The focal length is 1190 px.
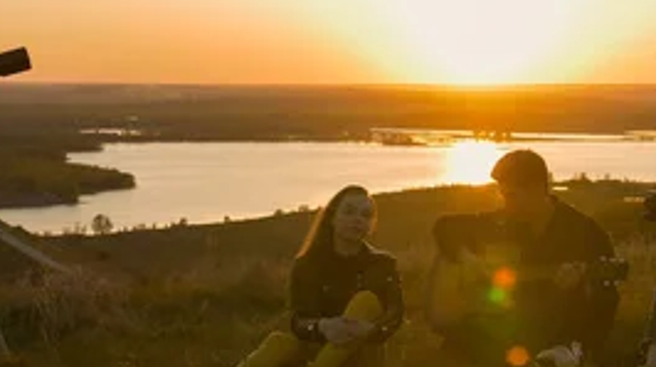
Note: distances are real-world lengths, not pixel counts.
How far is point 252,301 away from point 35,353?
8.00 ft

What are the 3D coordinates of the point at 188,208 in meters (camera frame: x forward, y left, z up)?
(35.66, 4.02, -0.72)

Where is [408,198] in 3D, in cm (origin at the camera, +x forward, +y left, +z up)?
(2648, -178, -33)

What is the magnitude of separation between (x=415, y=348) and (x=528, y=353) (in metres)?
1.25

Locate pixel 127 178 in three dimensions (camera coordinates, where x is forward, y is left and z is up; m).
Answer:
(44.92, 7.27, 0.18)

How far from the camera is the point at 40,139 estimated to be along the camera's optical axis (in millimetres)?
71788

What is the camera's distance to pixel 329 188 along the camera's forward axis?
4214 cm

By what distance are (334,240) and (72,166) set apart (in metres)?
40.2

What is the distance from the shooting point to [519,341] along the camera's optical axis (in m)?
7.44

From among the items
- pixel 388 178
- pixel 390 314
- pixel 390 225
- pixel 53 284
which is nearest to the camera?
pixel 390 314

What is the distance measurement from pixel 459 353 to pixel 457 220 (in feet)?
2.90

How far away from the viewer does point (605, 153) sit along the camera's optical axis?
57231 millimetres

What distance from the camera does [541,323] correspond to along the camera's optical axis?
742cm

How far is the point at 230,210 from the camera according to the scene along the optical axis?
34419mm

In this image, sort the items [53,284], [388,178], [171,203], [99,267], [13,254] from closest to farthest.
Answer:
1. [53,284]
2. [99,267]
3. [13,254]
4. [171,203]
5. [388,178]

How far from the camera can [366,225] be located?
7.27m

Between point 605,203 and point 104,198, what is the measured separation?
22569 millimetres

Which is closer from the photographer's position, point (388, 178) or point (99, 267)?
point (99, 267)

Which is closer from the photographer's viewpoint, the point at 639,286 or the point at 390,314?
the point at 390,314

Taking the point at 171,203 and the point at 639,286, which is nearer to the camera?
the point at 639,286

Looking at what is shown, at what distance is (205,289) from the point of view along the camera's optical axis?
11.1 meters

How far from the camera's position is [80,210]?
35.9 m

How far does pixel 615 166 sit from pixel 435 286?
40796 millimetres
